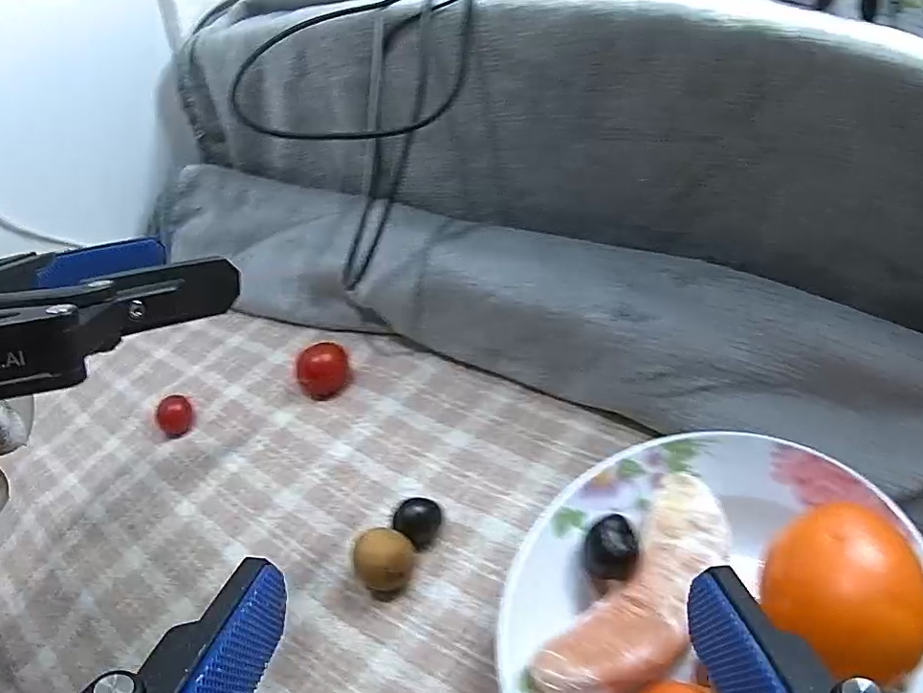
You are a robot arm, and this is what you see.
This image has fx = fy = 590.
- Suppose the image is mirrored so that its top and bottom trade places. Is the dark grape at x=612, y=547 then on the left or right side?
- right
- Looking from the camera, on which side of the brown longan would you fail to find the dark grape at x=612, y=547, left or right?
- left
- Does a rightward nudge carry the smaller cherry tomato at x=174, y=413 away from the centre or toward the centre of the image?
- toward the centre
- Making a two-panel strip of the smaller cherry tomato at x=174, y=413 and the red tomato at x=322, y=370 arranged as they are in the photo, which panel goes on the right, the red tomato at x=322, y=370 or the smaller cherry tomato at x=174, y=413?
- the red tomato
- If the image were mirrored left to right before planning, on which side, right or left, would the floral white plate at x=727, y=469 appear?
- left
